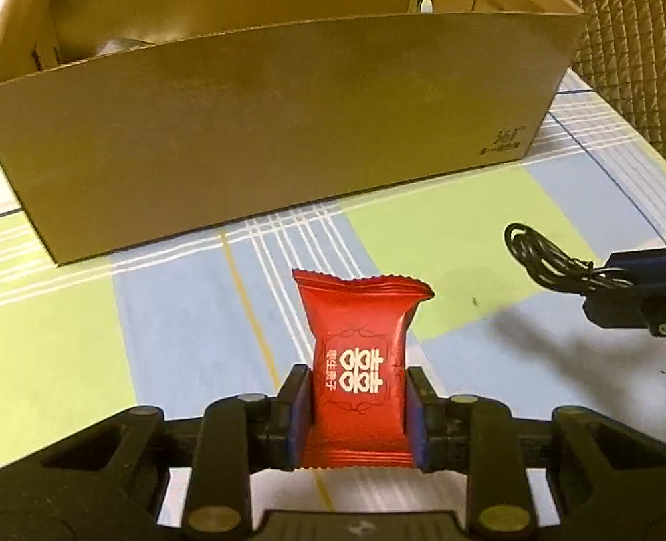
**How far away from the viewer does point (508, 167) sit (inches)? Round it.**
Estimated at 14 inches.

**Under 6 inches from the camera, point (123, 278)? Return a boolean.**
False

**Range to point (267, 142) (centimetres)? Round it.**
Approximately 25 centimetres.

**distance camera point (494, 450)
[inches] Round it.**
I'd estimate 3 inches.

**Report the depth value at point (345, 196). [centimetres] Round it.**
31 centimetres or so.

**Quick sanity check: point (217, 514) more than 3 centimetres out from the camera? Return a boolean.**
True

